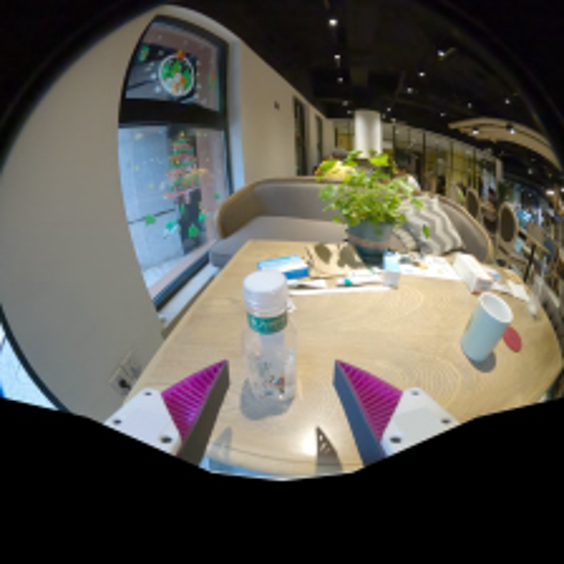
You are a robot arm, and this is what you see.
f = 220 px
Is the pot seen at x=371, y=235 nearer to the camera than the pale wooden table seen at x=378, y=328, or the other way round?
pale wooden table
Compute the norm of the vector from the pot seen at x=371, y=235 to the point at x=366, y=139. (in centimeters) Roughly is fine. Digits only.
501
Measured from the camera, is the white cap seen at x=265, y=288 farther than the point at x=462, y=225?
No
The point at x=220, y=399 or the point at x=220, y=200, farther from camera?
point at x=220, y=200
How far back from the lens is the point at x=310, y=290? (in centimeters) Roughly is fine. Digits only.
46
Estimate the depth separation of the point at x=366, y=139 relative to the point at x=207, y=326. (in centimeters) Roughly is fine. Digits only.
365
